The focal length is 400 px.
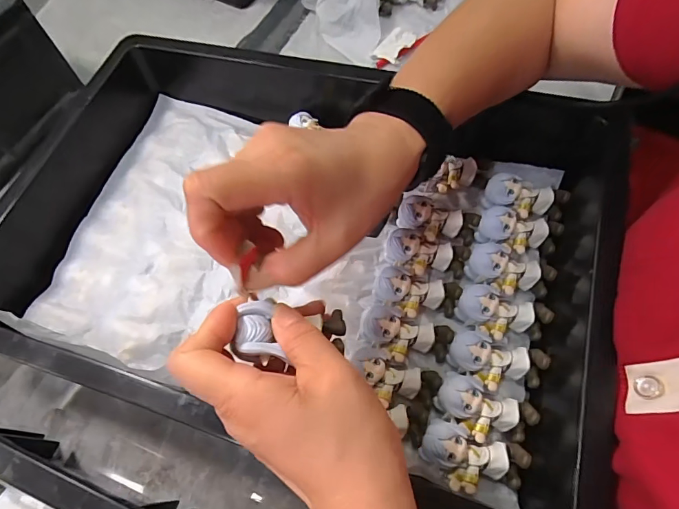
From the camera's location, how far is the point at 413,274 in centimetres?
30.8

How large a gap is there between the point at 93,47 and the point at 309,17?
0.939 feet

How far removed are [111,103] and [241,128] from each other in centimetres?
13.0

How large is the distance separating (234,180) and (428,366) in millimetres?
198

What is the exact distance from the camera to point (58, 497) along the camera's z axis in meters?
0.198

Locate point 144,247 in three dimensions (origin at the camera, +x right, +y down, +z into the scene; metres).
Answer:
(-0.169, -0.005, 0.338)

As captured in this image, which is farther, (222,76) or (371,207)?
(222,76)

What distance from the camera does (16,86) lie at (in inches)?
16.37

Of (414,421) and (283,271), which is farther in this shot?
(414,421)

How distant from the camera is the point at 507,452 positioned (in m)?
0.243

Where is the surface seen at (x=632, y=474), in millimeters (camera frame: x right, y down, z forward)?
(138, 105, 190)

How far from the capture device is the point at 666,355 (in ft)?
0.684

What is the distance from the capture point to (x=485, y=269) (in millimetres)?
303

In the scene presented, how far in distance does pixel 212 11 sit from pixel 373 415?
56.5 centimetres

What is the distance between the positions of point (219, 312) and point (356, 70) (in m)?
0.256

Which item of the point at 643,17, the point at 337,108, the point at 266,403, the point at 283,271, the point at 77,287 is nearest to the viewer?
the point at 266,403

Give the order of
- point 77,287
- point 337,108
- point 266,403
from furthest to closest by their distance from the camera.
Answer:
point 337,108 > point 77,287 > point 266,403

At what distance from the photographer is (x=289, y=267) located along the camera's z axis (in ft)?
0.664

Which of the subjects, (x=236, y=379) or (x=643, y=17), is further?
(x=643, y=17)

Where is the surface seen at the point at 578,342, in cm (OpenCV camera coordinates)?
(16.3, 6.1, 28.0)

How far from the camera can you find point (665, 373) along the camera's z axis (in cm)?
21.0

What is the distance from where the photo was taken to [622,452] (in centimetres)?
20.1

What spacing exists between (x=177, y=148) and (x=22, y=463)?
0.297 meters
